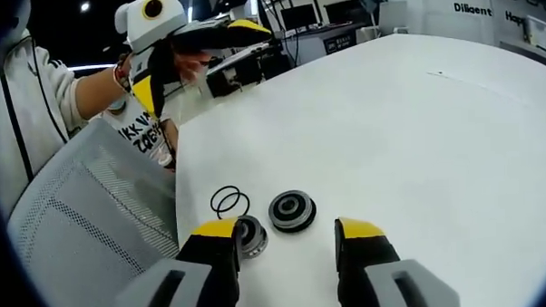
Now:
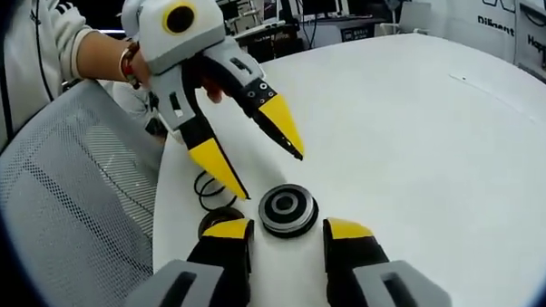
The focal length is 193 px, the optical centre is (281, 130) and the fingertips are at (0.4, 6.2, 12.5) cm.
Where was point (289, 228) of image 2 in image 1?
[293, 224]
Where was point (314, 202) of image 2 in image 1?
[311, 202]
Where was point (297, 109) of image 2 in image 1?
[290, 125]
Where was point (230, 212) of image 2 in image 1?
[245, 218]
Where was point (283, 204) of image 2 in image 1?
[287, 206]
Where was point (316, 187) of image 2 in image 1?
[315, 191]
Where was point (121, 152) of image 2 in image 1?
[136, 184]
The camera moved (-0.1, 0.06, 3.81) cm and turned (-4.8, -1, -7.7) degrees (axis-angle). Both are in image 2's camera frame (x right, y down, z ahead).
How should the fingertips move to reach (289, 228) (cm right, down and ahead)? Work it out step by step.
Match in image 1: (293, 224)
Lens distortion: small
Corrected for the turn = (293, 224) rotated by (4.8, 1, 7.7) degrees = (285, 206)
Shift in y = 206 - 228 = -22 px
Pixels from centre = 206 - 130 = 76 px
Depth = (focal length × move down - pixels from centre × move ahead) / shift = (193 × 0.06 - 76 × 3.81) / (-22) = (11.58 - 289.56) / (-22) = -277.98 / (-22) = 12.6 cm
Right of the camera ≈ 0.5 cm
Down from the camera ≈ 7.1 cm
From the fingertips = (right, down, depth) - fingertips = (0.5, 7.1, 12.6) - (0.4, 6.2, 12.5) = (0.1, 0.9, 0.1) cm
Between the fingers? yes
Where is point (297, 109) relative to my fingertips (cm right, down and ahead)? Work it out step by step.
Match in image 1: (290, 125)
Lens distortion: small
Corrected for the turn = (290, 125) rotated by (4.8, 1, 7.7) degrees = (295, 110)
Shift in x = 295 - 297 = -2 px, too small to triangulate
Depth by eye ≈ 29.1 cm
Right of the camera = (x - centre x) × depth / focal length = (297 - 281) × 29.1 / 193 = 2.4 cm
Down from the camera = (y - centre y) × depth / focal length = (109 - 130) × 29.1 / 193 = -3.2 cm
From the fingertips = (right, down, depth) - fingertips = (2.4, -3.2, 29.1) - (0.4, 6.2, 12.5) = (2.0, -9.4, 16.6) cm
Between the fingers? no
